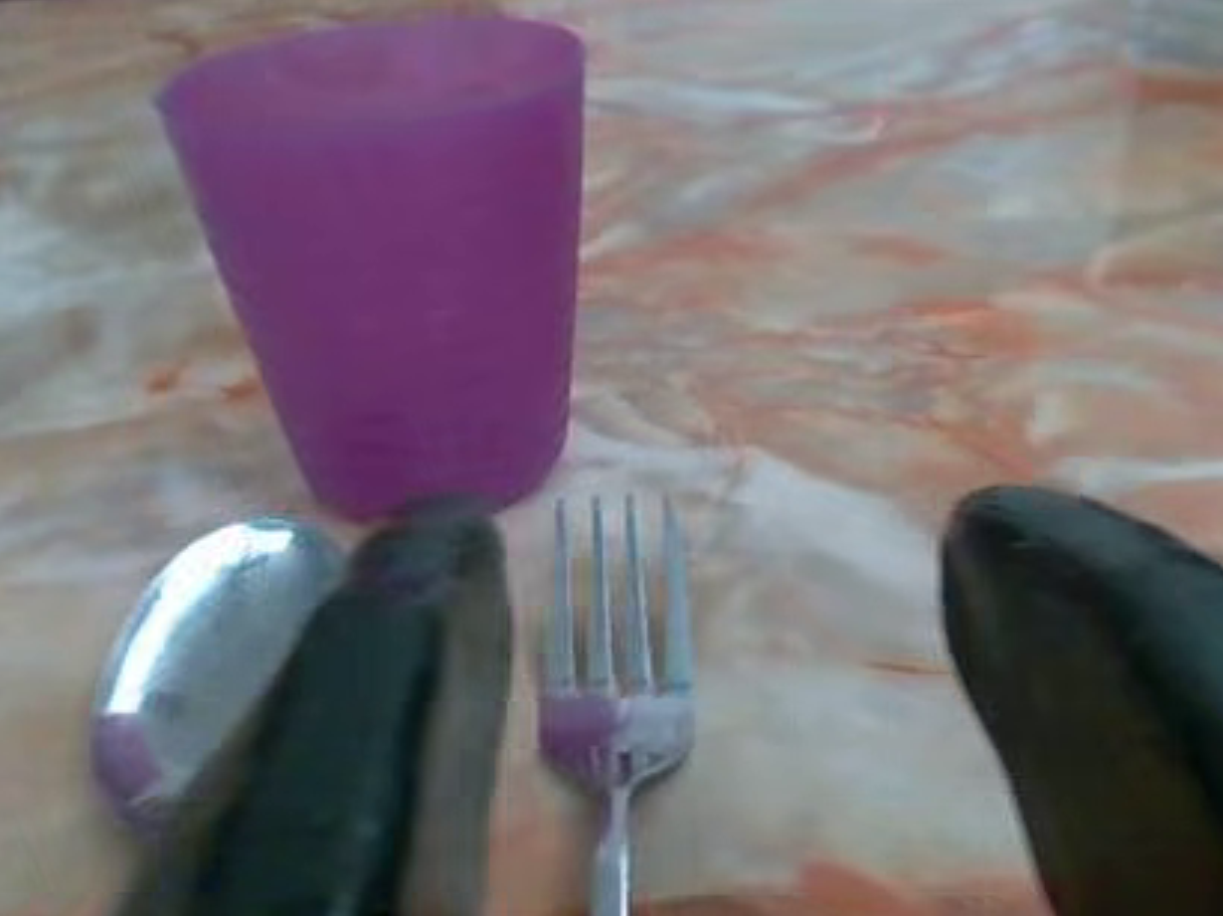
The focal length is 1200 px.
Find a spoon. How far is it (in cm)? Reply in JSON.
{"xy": [216, 625], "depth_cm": 17.5}
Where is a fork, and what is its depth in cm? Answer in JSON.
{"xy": [612, 738], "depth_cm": 17.4}
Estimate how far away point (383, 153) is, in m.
0.182
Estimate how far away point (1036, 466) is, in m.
0.228
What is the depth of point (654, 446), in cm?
24.6
